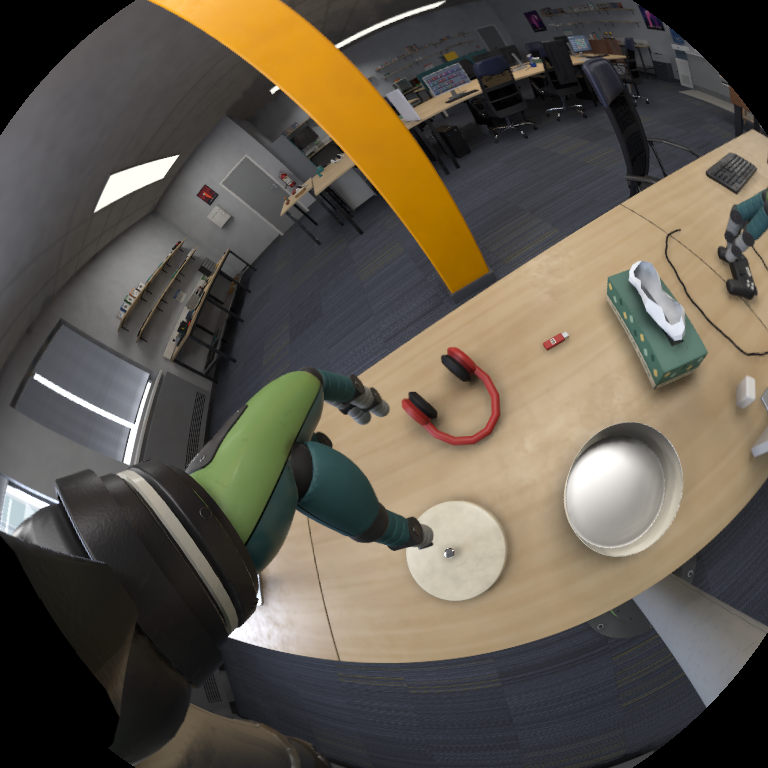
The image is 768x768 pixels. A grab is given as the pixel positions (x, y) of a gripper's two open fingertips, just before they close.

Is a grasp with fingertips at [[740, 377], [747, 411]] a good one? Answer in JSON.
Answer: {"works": true}

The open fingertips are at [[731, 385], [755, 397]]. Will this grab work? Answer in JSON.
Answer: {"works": true}

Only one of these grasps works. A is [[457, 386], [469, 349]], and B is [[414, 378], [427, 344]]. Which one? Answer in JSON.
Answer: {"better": "A", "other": "misses"}

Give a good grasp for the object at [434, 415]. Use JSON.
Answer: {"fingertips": [[414, 428], [436, 402]]}

